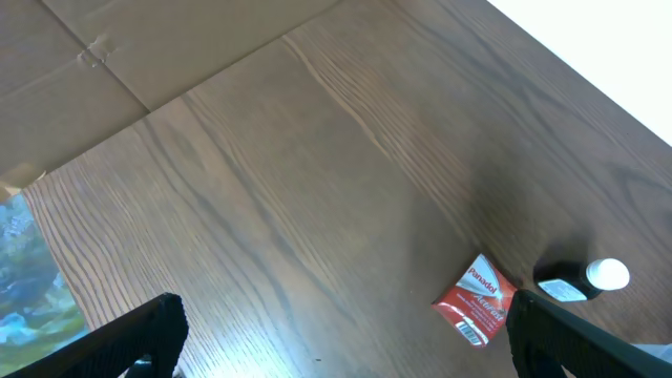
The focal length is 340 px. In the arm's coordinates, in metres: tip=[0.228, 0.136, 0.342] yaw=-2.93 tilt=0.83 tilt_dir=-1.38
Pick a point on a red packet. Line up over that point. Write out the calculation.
Red packet: at (475, 305)
Going straight down, the gripper lands at: (329, 319)
Gap right in the picture ≈ 0.170 m
Gap up in the picture ≈ 0.018 m
Picture right, in the arm's axes = (cos(yaw), sin(yaw)) = (cos(-2.93), sin(-2.93)) = (-0.978, -0.210)
Picture up, in the arm's axes = (-sin(yaw), cos(yaw)) = (0.210, -0.978)
Move = gap right * picture right + gap up * picture up = 0.170 * (-0.978, -0.210) + 0.018 * (0.210, -0.978) = (-0.162, -0.053) m
New position = tip + move = (0.228, 0.136) + (-0.162, -0.053) = (0.066, 0.083) m
Length of the move = sqrt((-0.162)^2 + (-0.053)^2) = 0.170 m
Lined up before moving (within 0.02 m)? 0.170 >= 0.02, so no
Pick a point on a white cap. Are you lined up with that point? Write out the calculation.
White cap: at (607, 273)
Going straight down, the gripper lands at: (329, 319)
Gap right in the picture ≈ 0.278 m
Gap up in the picture ≈ 0.045 m
Picture right, in the arm's axes = (cos(yaw), sin(yaw)) = (cos(-2.93), sin(-2.93)) = (-0.978, -0.210)
Picture up, in the arm's axes = (-sin(yaw), cos(yaw)) = (0.210, -0.978)
Move = gap right * picture right + gap up * picture up = 0.278 * (-0.978, -0.210) + 0.045 * (0.210, -0.978) = (-0.262, -0.102) m
New position = tip + move = (0.228, 0.136) + (-0.262, -0.102) = (-0.034, 0.034) m
Length of the move = sqrt((-0.262)^2 + (-0.102)^2) = 0.281 m
Lined up (within 0.02 m)? 0.281 >= 0.02, so no
